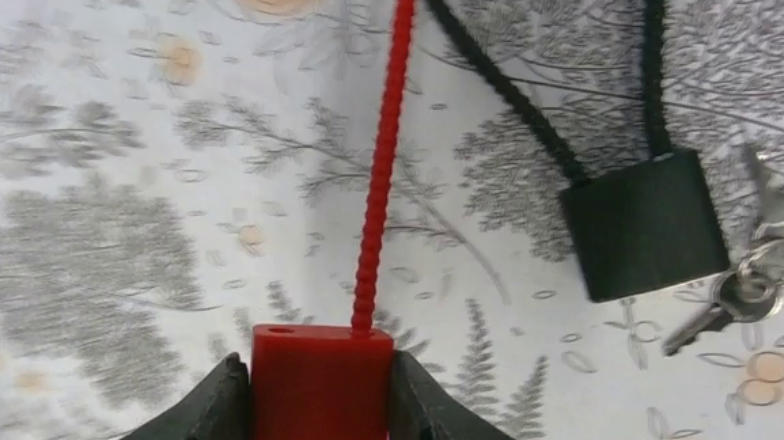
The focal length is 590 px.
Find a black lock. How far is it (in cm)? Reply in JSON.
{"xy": [642, 224], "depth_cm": 14.4}
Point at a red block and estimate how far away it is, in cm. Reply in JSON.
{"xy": [322, 367], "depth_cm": 13.1}
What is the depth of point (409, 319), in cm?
19.8
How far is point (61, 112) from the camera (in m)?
0.236
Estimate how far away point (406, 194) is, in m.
0.186
